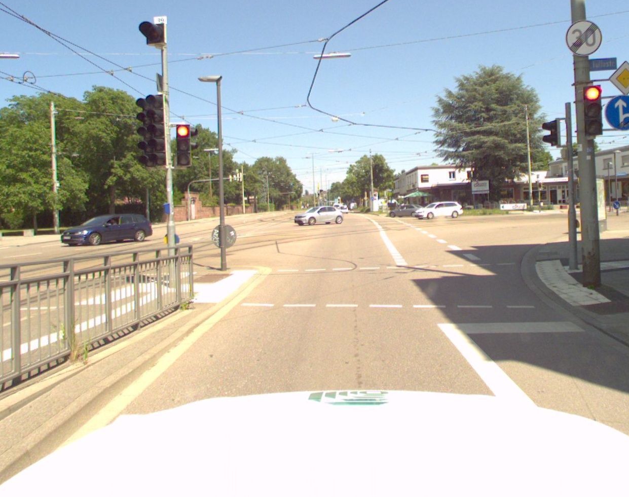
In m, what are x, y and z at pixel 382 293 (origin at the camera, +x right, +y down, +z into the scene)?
(1.21, 0.77, 8.55)

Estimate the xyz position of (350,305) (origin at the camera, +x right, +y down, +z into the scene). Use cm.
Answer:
(58, 84, 754)

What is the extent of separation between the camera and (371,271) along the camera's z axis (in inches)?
446

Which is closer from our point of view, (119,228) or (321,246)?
(321,246)

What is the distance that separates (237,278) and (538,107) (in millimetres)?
57056

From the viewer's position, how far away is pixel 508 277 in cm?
973

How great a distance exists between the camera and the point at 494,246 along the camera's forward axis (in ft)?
52.8

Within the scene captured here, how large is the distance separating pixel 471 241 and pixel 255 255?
318 inches

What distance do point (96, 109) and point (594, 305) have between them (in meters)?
50.0

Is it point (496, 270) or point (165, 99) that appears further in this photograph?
point (496, 270)

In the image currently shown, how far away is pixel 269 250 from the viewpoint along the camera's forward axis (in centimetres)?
1760

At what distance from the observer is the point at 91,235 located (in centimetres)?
2384

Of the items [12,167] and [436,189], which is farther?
[436,189]

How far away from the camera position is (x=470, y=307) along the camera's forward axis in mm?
7256

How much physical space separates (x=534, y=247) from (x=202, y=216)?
213 feet

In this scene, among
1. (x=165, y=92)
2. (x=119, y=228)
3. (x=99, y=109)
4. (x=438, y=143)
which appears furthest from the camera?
(x=438, y=143)

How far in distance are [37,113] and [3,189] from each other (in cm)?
1467

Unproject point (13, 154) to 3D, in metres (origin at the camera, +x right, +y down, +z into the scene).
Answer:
(-24.27, -7.60, 40.87)

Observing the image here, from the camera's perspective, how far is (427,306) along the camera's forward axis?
7384 millimetres

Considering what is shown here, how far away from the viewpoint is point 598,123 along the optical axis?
24.9ft

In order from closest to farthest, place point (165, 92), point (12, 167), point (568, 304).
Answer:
1. point (568, 304)
2. point (165, 92)
3. point (12, 167)

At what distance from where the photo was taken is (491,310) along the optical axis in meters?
7.03

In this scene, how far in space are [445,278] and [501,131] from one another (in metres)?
53.1
